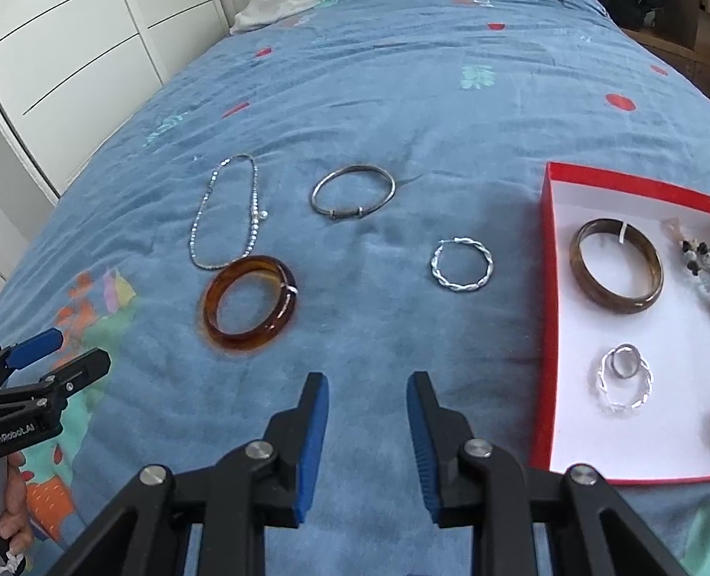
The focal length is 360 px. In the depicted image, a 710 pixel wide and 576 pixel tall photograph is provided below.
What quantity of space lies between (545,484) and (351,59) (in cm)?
61.0

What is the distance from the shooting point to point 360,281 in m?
0.232

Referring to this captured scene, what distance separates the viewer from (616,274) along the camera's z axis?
19.1 cm

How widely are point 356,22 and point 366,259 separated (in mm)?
800

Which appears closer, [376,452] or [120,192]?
[376,452]

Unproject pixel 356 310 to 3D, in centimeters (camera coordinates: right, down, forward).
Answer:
(0.1, 1.4, 22.1)

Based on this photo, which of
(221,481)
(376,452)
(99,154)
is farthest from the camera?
(99,154)

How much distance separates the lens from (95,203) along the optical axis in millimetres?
435

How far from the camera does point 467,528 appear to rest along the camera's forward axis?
0.446 ft

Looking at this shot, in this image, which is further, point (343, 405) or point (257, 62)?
point (257, 62)

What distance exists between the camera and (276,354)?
0.721ft

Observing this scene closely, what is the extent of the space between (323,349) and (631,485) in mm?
196

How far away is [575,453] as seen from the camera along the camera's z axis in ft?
0.471

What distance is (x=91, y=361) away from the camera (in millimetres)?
171

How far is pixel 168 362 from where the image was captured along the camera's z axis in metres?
0.237

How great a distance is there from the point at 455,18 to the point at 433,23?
2.89 inches

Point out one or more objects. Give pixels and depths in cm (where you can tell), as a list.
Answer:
- twisted silver ring (461,265)
- amber bangle (249,303)
- silver chain necklace (224,215)
- thin silver bangle (353,191)
- brown bangle (616,265)
- red box (552,304): 16.5 cm

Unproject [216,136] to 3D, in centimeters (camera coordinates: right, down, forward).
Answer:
(-19.0, -20.6, 42.7)
